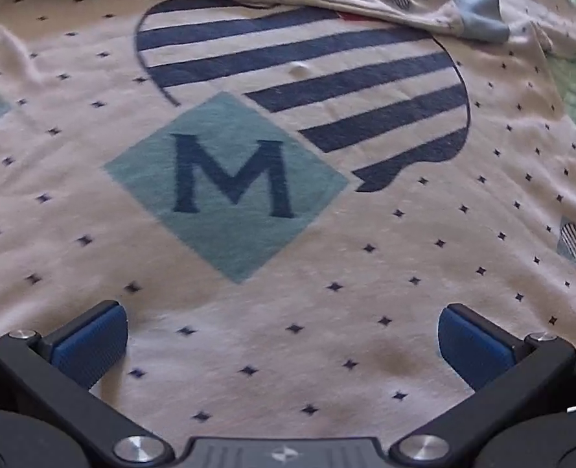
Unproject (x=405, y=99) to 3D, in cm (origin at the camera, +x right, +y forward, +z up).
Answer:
(5.9, 23.0, 6.6)

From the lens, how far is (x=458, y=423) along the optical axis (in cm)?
6.9

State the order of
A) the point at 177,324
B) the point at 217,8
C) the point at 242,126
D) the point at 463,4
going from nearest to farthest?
the point at 177,324, the point at 242,126, the point at 217,8, the point at 463,4

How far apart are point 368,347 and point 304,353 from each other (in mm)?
24

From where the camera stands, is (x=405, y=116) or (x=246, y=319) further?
(x=405, y=116)

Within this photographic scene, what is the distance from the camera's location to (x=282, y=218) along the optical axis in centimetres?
18.4

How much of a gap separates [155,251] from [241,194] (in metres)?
0.04

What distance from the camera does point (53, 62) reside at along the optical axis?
18.8 cm

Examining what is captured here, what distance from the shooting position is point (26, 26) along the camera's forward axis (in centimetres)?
19.5

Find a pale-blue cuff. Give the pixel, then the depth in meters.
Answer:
(475, 5), 0.277 meters

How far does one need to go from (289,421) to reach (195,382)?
0.107 feet

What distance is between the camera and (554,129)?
257 mm

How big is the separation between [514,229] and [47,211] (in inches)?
7.97

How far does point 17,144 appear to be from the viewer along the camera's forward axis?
0.544 feet

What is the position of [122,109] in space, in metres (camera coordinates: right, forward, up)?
(-0.068, 0.186, 0.050)

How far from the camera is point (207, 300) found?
0.16 m

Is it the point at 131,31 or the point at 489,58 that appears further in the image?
the point at 489,58

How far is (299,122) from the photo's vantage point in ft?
0.67
